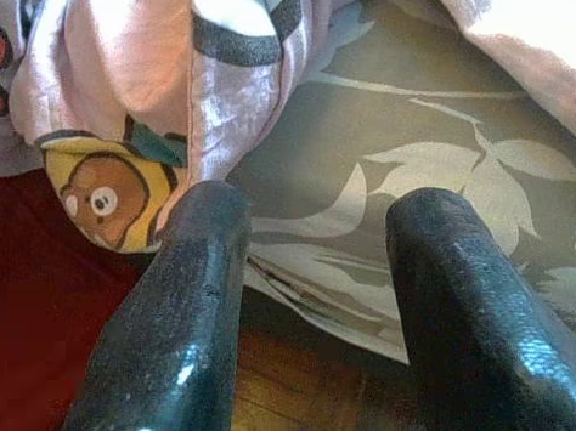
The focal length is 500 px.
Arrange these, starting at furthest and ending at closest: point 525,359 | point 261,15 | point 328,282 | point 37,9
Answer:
point 328,282
point 37,9
point 261,15
point 525,359

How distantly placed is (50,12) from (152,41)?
0.211 feet

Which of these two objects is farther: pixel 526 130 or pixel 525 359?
pixel 526 130

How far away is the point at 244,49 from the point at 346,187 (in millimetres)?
84

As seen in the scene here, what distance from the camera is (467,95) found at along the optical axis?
0.20 m

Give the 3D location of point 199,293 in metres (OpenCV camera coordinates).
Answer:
(-0.012, 0.010, 0.064)

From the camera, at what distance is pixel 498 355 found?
2.33 inches

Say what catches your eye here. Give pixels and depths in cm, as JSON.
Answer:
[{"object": "hanging blanket", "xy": [135, 29], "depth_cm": 20.1}]

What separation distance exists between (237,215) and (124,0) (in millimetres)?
163

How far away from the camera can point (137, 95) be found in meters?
0.19

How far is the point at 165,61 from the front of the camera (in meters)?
0.20

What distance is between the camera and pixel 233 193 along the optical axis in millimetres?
94

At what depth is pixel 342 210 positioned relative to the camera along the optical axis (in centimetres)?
22.4

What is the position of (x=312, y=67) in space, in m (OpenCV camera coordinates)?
(0.011, -0.065, 0.211)

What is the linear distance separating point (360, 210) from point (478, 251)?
0.15 metres

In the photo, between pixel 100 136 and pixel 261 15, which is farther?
pixel 100 136

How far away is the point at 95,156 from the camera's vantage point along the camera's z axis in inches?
8.56

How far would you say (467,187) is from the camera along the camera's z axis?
20.2 cm
